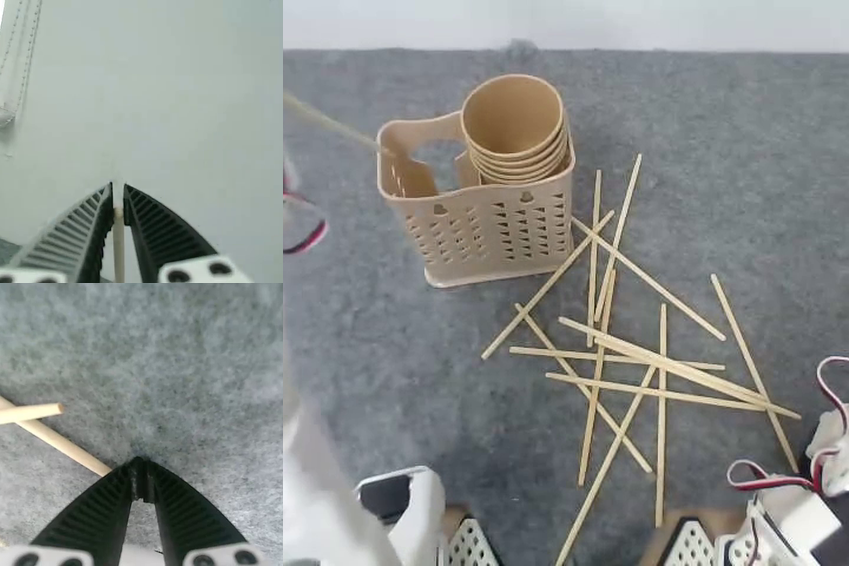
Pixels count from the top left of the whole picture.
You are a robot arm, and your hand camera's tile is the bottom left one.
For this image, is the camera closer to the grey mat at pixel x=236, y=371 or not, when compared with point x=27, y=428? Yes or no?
yes
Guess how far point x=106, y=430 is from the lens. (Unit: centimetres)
10.7 centimetres
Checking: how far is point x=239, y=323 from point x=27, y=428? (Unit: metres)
0.089 metres
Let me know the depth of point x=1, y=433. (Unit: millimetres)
120 millimetres
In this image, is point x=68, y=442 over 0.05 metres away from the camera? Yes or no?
yes
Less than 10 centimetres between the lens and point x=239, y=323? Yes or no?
yes
